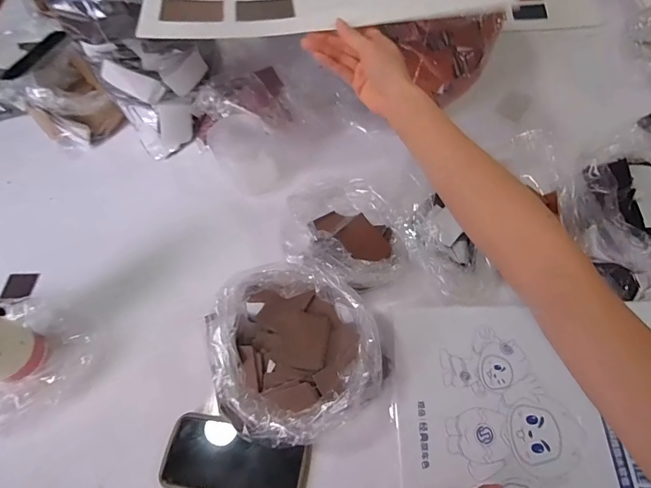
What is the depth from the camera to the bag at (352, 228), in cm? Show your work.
Edge pixels: (282, 244), (402, 244)
Physical span parallel to the image plane ≈ 17.1 cm
Apparent span = 402 - 282 = 120 px
Focal length ≈ 400 px
Depth = focal length · physical span / apparent span = 400 · 17.1 / 120 = 57.0 cm
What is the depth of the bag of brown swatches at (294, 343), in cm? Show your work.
Edge pixels: (294, 263), (294, 445)
Physical span parallel to the image plane ≈ 21.6 cm
Apparent span = 445 - 263 = 182 px
Depth = focal length · physical span / apparent span = 400 · 21.6 / 182 = 47.5 cm
